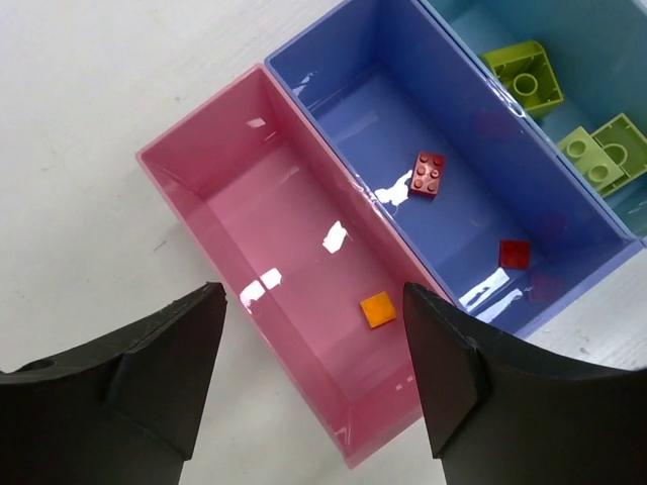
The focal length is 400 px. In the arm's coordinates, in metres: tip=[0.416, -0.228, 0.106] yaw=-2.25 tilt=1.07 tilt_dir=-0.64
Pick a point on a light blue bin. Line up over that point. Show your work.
Light blue bin: at (596, 51)
Spot straight below the gripper: (329, 301)
Gap right in the picture ≈ 0.143 m
Gap up in the picture ≈ 0.123 m
Picture right, in the arm's axes = (cos(yaw), sin(yaw)) = (cos(-2.25), sin(-2.25)) = (-0.628, -0.778)
Picture up, in the arm's axes = (-sin(yaw), cos(yaw)) = (0.778, -0.628)
Move = gap right × picture right + gap up × picture up = 0.143 × (-0.628, -0.778) + 0.123 × (0.778, -0.628) = (0.006, -0.188) m
Goal = tip + move = (0.416, -0.228) + (0.006, -0.188) = (0.422, -0.416) m
Length of the move = √(0.006² + (-0.188)²) = 0.188 m
Already lined up (within 0.02 m)? 0.188 ≥ 0.02, so no
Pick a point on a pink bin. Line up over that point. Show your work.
Pink bin: at (293, 202)
Spot straight below the gripper: (329, 301)
Gap right in the picture ≈ -0.021 m
Gap up in the picture ≈ 0.060 m
Picture right, in the arm's axes = (cos(yaw), sin(yaw)) = (cos(-2.25), sin(-2.25)) = (-0.628, -0.778)
Picture up, in the arm's axes = (-sin(yaw), cos(yaw)) = (0.778, -0.628)
Move = gap right × picture right + gap up × picture up = -0.021 × (-0.628, -0.778) + 0.060 × (0.778, -0.628) = (0.060, -0.021) m
Goal = tip + move = (0.416, -0.228) + (0.060, -0.021) = (0.476, -0.249) m
Length of the move = √(0.060² + (-0.021)²) = 0.064 m
Already lined up (within 0.02 m)? 0.064 ≥ 0.02, so no
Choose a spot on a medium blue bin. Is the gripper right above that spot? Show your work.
Medium blue bin: at (384, 111)
Spot straight below the gripper: (329, 301)
Gap right in the picture ≈ 0.036 m
Gap up in the picture ≈ 0.116 m
Picture right, in the arm's axes = (cos(yaw), sin(yaw)) = (cos(-2.25), sin(-2.25)) = (-0.628, -0.778)
Picture up, in the arm's axes = (-sin(yaw), cos(yaw)) = (0.778, -0.628)
Move = gap right × picture right + gap up × picture up = 0.036 × (-0.628, -0.778) + 0.116 × (0.778, -0.628) = (0.068, -0.101) m
Goal = tip + move = (0.416, -0.228) + (0.068, -0.101) = (0.484, -0.329) m
Length of the move = √(0.068² + (-0.101)²) = 0.122 m
Lined up (within 0.02 m)? 0.122 ≥ 0.02, so no
